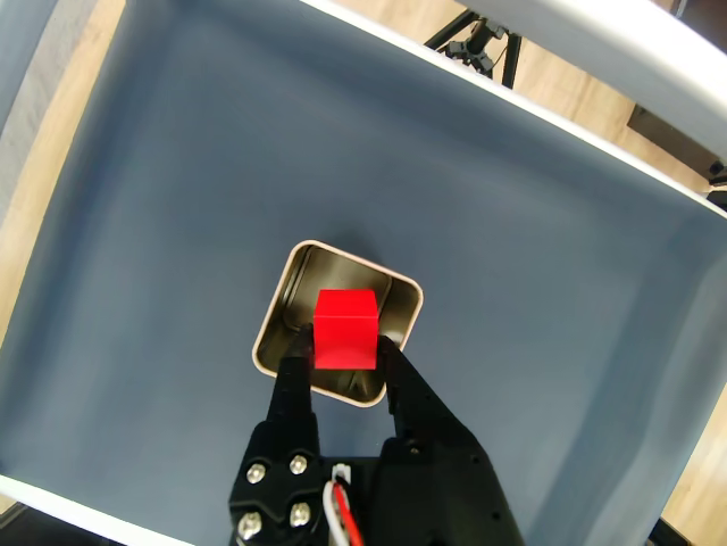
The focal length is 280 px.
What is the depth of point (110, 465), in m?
0.235
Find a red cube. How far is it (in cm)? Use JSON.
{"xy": [344, 328], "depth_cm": 13.9}
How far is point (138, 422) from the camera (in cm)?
23.6
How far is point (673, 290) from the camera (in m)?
0.260
